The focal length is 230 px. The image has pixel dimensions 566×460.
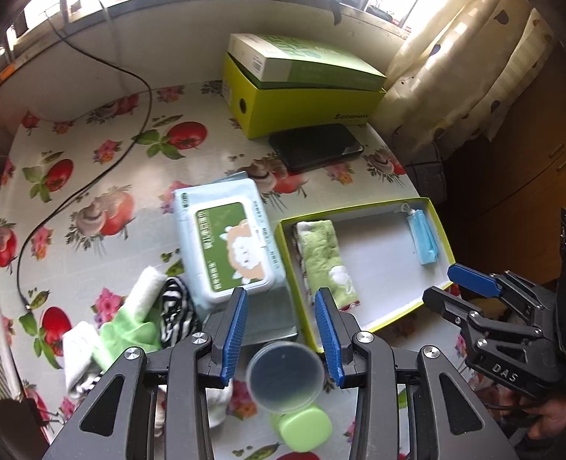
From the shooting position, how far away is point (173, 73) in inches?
12.82

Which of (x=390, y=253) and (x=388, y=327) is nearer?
(x=388, y=327)

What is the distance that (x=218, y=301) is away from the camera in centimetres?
18.0

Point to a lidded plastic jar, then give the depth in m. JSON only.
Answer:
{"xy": [285, 375], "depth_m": 0.173}

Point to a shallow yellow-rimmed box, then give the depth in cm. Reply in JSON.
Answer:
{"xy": [374, 323], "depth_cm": 26.2}

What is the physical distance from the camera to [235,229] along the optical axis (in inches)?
8.17

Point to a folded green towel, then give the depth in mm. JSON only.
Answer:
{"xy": [327, 260], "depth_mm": 251}

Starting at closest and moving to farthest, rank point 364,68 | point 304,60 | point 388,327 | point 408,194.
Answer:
1. point 304,60
2. point 388,327
3. point 364,68
4. point 408,194

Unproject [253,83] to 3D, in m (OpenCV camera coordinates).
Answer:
(-0.039, -0.201, 0.265)

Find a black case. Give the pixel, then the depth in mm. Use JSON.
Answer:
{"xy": [316, 147], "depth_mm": 357}

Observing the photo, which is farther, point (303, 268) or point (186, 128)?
point (186, 128)

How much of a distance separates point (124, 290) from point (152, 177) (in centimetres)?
15.9

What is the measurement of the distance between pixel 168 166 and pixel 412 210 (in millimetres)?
386

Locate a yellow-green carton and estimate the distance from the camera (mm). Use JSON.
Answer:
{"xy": [303, 98], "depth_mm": 305}

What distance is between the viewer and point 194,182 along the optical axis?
291 millimetres

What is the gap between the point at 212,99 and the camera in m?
0.37

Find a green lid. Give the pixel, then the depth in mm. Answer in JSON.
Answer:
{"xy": [303, 427], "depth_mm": 151}

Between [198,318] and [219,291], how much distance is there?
1.86 inches

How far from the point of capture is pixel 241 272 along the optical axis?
19.2 cm

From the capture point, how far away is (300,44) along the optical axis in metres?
0.28

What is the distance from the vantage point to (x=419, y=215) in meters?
0.32

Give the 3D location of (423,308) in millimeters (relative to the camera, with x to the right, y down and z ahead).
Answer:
(224, 123, 297)
